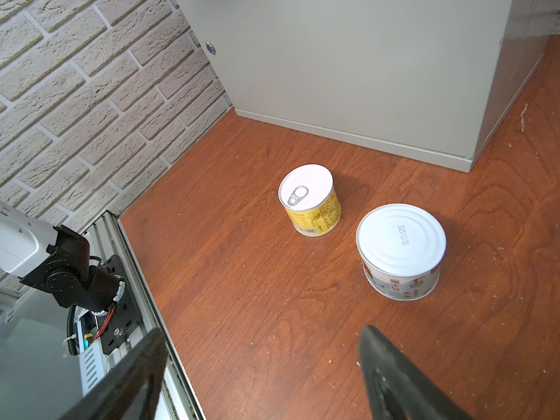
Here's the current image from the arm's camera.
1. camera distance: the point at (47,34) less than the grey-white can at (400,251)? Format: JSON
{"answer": false}
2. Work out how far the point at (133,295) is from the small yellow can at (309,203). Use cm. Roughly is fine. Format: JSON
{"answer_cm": 36}
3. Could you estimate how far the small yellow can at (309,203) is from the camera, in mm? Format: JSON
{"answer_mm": 306}
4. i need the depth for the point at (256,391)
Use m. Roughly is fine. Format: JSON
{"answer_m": 0.26}
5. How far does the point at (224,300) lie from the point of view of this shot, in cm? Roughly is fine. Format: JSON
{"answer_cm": 34}
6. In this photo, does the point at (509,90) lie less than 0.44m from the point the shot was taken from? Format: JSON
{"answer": true}
